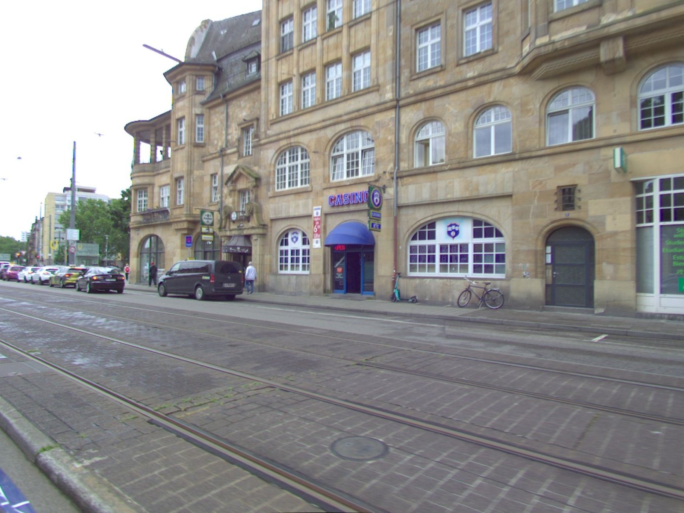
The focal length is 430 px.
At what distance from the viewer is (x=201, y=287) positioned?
1930 centimetres

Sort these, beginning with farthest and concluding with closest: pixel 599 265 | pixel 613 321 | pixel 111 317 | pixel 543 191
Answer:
pixel 543 191 → pixel 599 265 → pixel 613 321 → pixel 111 317

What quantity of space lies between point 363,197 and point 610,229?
378 inches

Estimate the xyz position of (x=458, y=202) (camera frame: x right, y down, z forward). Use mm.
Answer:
(4527, -2042, 16925)

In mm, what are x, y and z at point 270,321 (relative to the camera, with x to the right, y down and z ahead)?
(-2025, 1768, 11864)

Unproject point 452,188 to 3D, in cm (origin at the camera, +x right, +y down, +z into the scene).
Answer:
(431, -260, 1691)

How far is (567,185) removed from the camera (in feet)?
47.3

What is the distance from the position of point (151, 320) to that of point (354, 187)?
11.8 metres

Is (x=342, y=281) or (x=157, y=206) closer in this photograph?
(x=342, y=281)

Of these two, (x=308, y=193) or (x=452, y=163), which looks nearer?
(x=452, y=163)

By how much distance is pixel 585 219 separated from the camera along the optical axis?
554 inches

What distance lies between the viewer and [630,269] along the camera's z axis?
13283 mm

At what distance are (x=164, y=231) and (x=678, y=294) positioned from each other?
2878cm

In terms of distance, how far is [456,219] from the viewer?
56.5ft

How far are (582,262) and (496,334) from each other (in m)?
5.98

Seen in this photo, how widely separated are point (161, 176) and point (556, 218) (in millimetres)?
27282

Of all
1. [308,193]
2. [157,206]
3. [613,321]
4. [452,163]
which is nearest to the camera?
[613,321]

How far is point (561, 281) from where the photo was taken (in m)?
14.8

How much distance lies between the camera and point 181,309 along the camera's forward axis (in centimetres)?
1506

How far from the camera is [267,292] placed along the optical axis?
23.6m

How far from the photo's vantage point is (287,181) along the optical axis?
23265 millimetres

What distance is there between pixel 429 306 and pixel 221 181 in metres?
16.1
